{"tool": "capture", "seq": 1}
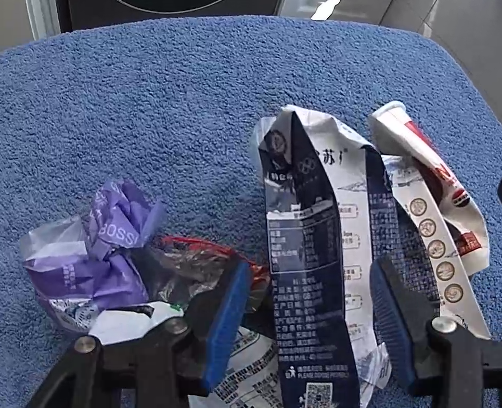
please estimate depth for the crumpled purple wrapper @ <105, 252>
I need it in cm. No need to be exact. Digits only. 13
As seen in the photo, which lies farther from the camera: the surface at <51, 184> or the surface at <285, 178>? surface at <51, 184>
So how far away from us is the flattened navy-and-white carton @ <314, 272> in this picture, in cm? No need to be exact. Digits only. 12
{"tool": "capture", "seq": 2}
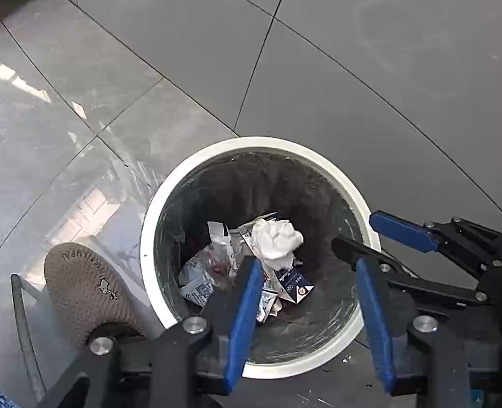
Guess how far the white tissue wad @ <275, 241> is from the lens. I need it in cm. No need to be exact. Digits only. 40
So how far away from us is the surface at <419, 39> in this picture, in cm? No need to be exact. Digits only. 26
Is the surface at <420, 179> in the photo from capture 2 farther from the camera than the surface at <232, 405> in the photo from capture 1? Yep
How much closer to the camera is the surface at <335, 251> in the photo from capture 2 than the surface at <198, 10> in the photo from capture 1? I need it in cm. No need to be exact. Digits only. 52
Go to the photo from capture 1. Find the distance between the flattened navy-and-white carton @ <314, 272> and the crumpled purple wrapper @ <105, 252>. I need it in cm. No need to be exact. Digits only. 9
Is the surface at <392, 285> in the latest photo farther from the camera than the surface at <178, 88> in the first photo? Nope
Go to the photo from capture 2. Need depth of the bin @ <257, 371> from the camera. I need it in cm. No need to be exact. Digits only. 27
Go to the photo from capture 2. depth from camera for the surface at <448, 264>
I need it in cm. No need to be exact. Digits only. 52
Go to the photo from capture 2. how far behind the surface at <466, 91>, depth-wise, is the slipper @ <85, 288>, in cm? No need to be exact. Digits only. 17
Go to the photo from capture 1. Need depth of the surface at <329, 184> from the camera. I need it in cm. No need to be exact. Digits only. 12
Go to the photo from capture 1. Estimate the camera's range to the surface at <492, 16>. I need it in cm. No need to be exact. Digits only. 54
